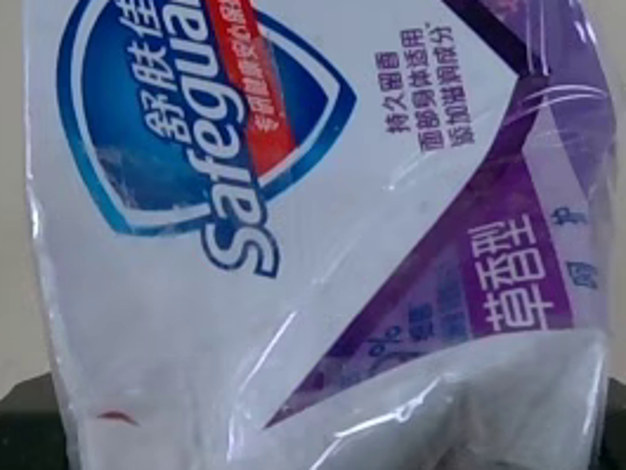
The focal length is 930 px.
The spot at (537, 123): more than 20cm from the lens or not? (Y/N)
N

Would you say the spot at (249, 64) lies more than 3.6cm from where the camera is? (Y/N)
Y

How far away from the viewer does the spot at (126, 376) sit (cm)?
6.9

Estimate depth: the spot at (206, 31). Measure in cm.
9.0

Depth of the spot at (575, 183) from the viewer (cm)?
8.2

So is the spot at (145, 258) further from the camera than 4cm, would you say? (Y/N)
Y

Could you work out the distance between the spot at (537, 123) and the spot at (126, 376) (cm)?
4.4

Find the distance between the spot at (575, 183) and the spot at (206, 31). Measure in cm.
3.7

